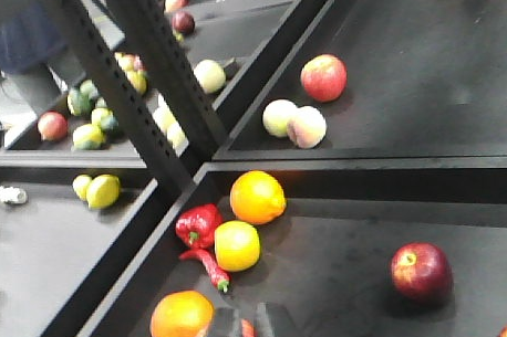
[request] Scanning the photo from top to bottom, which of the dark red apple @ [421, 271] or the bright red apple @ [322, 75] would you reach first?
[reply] the bright red apple
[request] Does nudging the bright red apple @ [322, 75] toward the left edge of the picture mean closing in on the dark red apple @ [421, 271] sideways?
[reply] no
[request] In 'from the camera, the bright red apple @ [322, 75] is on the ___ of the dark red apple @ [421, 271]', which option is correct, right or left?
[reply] left
